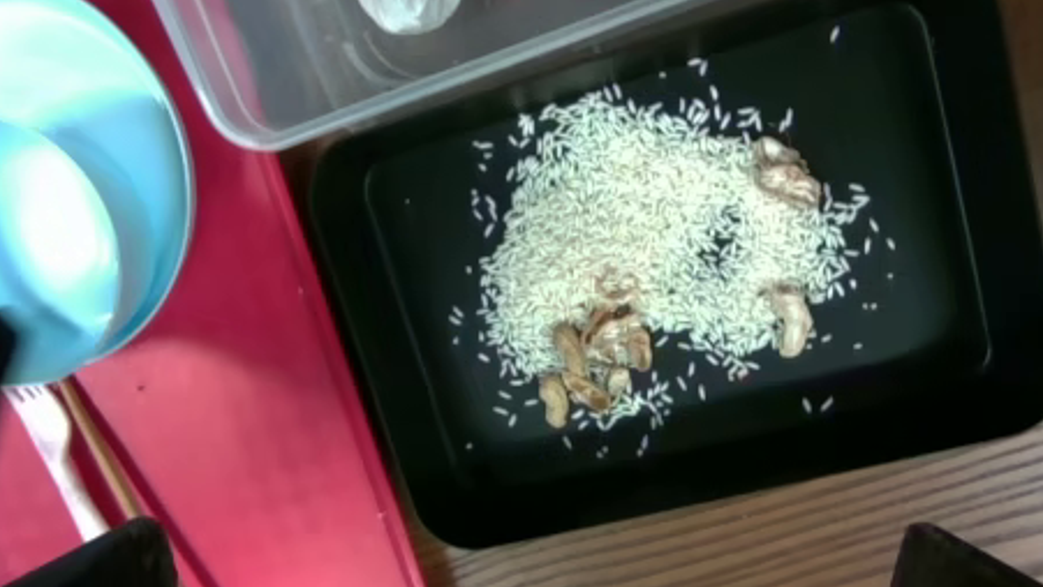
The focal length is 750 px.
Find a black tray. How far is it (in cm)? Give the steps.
Location: (905, 130)
Endpoints: (341, 330), (1031, 180)
Size in pixels = √((1031 − 341)² + (330 − 180)²) = 706 px
Physical size ≈ 27.8 cm
Distance = focal length × physical size ÷ size in pixels = 750 × 27.8 ÷ 706 = 29.5 cm
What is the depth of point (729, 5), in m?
0.301
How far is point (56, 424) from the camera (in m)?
0.381
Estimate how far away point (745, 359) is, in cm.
33.4
